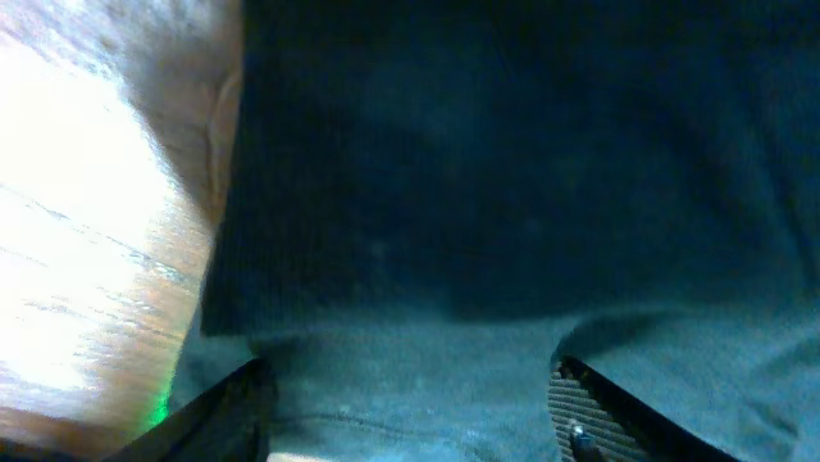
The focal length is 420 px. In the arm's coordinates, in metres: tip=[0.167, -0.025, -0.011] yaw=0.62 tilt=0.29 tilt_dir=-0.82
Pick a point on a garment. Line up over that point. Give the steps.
Garment: pixel (525, 194)
Spot straight below the gripper: (407, 367)
Error right in the image ≈ 0.018 m
Error up in the image ≈ 0.050 m
Image right, in the arm's axes = (cos(yaw), sin(yaw)) = (cos(0.62), sin(0.62)) = (0.814, 0.581)
Image up, in the arm's axes = (-sin(yaw), cos(yaw)) = (-0.581, 0.814)
Move = error right × image right + error up × image up = 0.018 × (0.814, 0.581) + 0.050 × (-0.581, 0.814) = (-0.014, 0.051) m
Goal = tip + move = (0.167, -0.025) + (-0.014, 0.051) = (0.153, 0.026) m
Distance to move = √((-0.014)² + 0.051²) = 0.053 m
Lined up already (within 0.02 m)? 0.053 ≥ 0.02, so no
